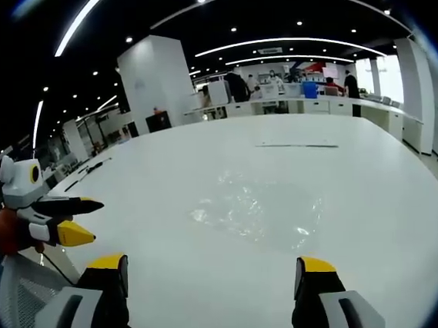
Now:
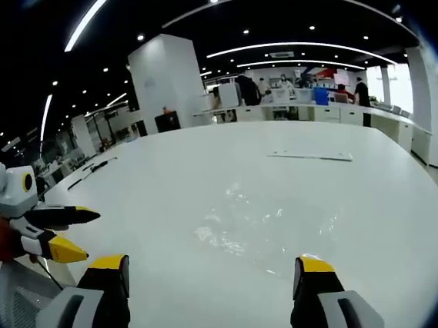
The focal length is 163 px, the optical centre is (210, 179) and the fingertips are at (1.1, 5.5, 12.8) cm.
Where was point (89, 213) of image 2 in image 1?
[93, 203]
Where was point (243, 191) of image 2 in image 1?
[234, 178]
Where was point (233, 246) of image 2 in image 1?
[227, 225]
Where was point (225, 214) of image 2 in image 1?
[217, 198]
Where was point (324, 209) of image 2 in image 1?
[311, 191]
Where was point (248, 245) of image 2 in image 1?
[240, 224]
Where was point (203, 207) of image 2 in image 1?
[197, 193]
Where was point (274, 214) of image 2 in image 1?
[263, 197]
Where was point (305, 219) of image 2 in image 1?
[293, 200]
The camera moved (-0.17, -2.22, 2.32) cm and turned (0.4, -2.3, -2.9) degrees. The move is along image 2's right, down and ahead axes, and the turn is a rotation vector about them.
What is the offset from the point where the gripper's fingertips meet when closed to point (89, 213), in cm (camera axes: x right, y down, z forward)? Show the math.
Match in image 1: (93, 203)
Lens distortion: too large to triangulate
Estimated depth ≈ 22.1 cm
Right of the camera ≈ -21.1 cm
Down from the camera ≈ 6.1 cm
From the fingertips = (right, down, depth) − fingertips = (-21.1, 6.1, 22.1) − (1.1, 5.5, 12.8) = (-22.2, 0.6, 9.3) cm
If I closed now, would that point be between the fingertips? no
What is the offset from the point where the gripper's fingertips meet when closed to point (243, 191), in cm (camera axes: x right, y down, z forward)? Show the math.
Match in image 1: (234, 178)
Lens distortion: small
Without the rotation = (234, 178) rotated by (-0.4, 2.3, 2.9) degrees = (241, 181)
Disparity in y = 181 − 191 = -10 px
Pixels from centre = 181 − 179 = 2 px
Depth = (focal length × move down − pixels from centre × move ahead) / disparity = (163 × (-2.22) − 2 × 2.32) / (-10) = (-361.86 − 4.64) / (-10) = -366.5 / (-10) = 36.6 cm
Right of the camera ≈ 7.5 cm
Down from the camera ≈ 2.9 cm
From the fingertips = (right, down, depth) − fingertips = (7.5, 2.9, 36.6) − (1.1, 5.5, 12.8) = (6.4, -2.6, 23.8) cm
If I closed now, would that point be between the fingertips? no
